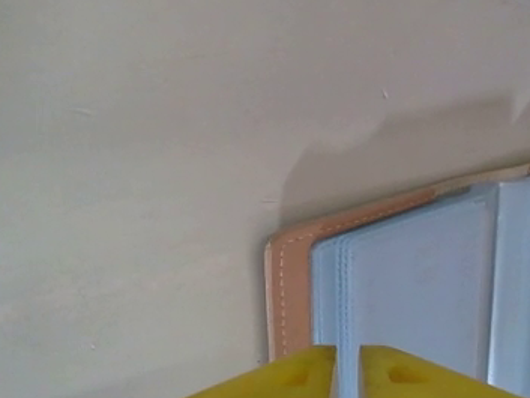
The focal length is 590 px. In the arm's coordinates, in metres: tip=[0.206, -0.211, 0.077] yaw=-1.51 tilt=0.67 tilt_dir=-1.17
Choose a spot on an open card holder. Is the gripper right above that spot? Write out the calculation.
Open card holder: at (286, 292)
Going straight down, the gripper lands at: (194, 252)
Offset right in the picture ≈ 0.022 m
Offset up in the picture ≈ -0.015 m
Picture right, in the arm's axes = (cos(yaw), sin(yaw)) = (cos(-1.51), sin(-1.51)) = (0.061, -0.998)
Picture up, in the arm's axes = (-sin(yaw), cos(yaw)) = (0.998, 0.061)
Move = offset right · picture right + offset up · picture up = 0.022 · (0.061, -0.998) + (-0.015) · (0.998, 0.061) = (-0.014, -0.023) m
New position = tip + move = (0.206, -0.211) + (-0.014, -0.023) = (0.192, -0.234) m
Length of the move = √((-0.014)² + (-0.023)²) = 0.027 m
Lined up (within 0.02 m)? 0.027 ≥ 0.02, so no
